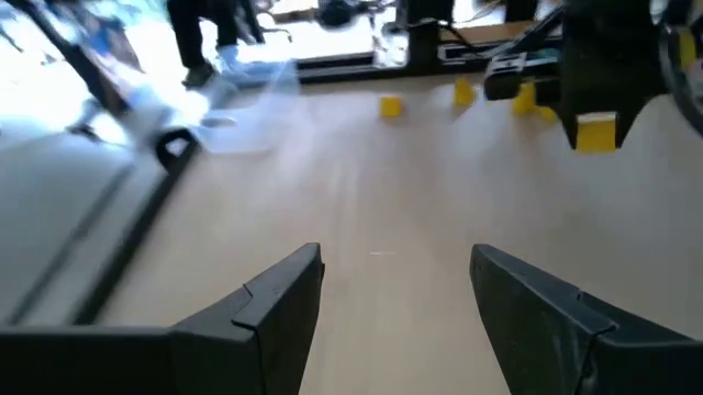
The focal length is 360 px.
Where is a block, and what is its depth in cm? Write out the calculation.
Position in the image: (465, 94)
Edges: (464, 78), (464, 105)
Span in the image = 105 - 78 = 27 px
Actual span: about 4.0 cm
Distance from the camera = focal length * actual span / span in the image = 360 * 4.0 / 27 = 53.3 cm
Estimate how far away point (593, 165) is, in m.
0.422
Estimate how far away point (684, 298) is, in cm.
30.9
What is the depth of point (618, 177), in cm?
40.5
